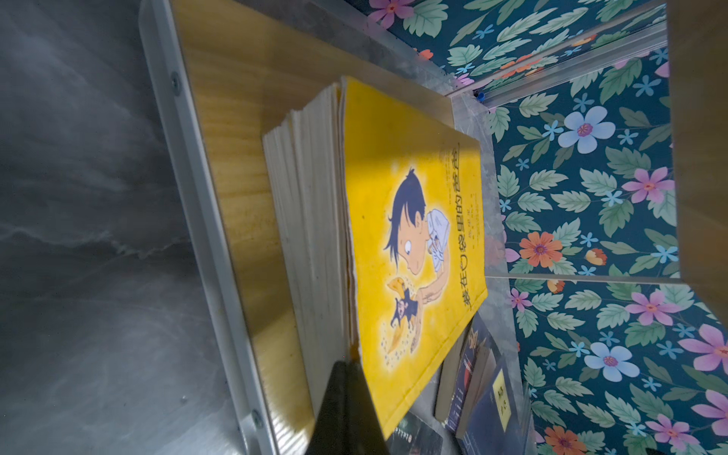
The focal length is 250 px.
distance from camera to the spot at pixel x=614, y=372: 60 centimeters
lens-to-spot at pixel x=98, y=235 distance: 10 centimeters
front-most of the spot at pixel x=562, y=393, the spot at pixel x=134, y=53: the spot at pixel x=134, y=53
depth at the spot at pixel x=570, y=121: 56 centimeters
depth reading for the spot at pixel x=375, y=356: 11 centimeters
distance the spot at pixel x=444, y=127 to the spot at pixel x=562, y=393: 86 centimeters
